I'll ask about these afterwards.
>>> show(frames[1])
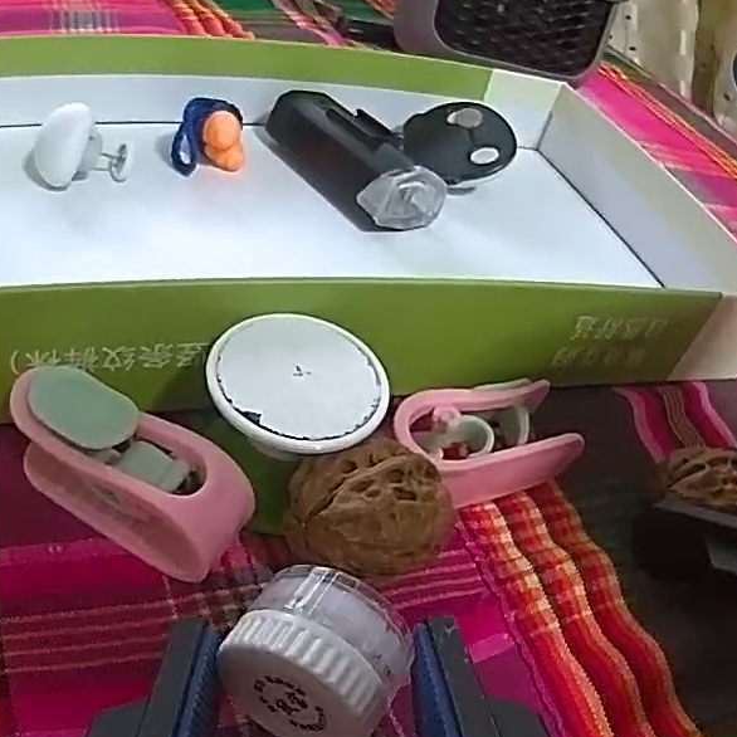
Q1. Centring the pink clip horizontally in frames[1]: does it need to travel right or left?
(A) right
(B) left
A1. A

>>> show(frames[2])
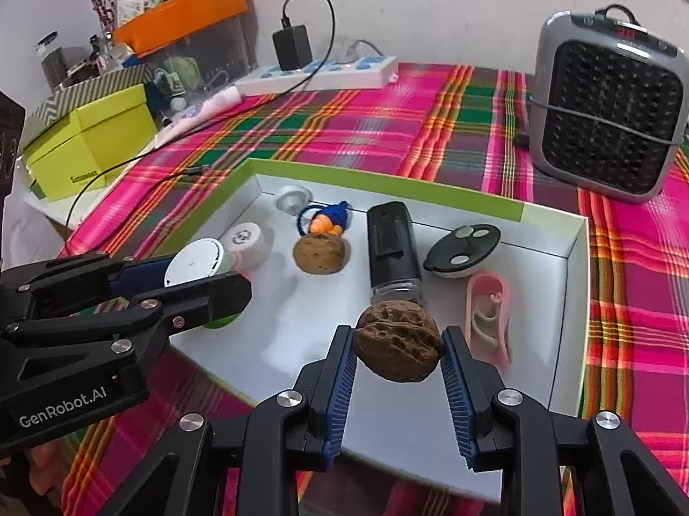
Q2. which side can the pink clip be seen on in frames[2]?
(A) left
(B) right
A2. B

